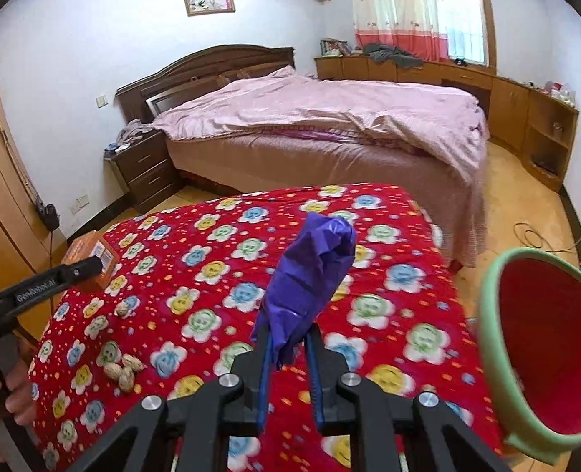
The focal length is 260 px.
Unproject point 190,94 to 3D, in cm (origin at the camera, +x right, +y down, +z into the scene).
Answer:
(-84.0, -124.6, 185.2)

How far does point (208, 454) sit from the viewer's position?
39 millimetres

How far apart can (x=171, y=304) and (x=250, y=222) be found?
15.3 cm

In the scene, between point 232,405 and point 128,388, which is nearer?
point 232,405

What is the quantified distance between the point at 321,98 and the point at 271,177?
670 mm

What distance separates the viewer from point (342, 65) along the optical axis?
2748 mm

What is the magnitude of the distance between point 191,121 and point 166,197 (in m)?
0.600

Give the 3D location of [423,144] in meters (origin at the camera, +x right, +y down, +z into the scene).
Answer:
(0.385, -0.278, 0.644)

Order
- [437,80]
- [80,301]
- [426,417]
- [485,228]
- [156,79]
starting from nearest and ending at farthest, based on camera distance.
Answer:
[426,417] → [80,301] → [485,228] → [156,79] → [437,80]

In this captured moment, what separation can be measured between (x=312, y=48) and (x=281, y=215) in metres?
3.548

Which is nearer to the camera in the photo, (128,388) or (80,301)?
(128,388)

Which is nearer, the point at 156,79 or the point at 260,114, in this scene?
the point at 260,114

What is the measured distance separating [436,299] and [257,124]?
3.561 ft

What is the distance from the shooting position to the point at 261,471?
0.386 ft

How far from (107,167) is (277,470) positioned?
2171 mm

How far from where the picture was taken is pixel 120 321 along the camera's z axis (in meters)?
0.242

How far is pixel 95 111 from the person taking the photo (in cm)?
134.9

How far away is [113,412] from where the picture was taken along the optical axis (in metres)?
0.153

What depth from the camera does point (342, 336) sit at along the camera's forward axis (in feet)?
0.648

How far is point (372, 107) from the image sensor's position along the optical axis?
3.304 ft

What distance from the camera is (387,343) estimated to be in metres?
0.184

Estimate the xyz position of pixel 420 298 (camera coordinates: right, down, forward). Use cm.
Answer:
(12.0, 5.4, 20.9)

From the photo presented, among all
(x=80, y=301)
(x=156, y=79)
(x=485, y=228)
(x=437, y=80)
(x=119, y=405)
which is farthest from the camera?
(x=437, y=80)
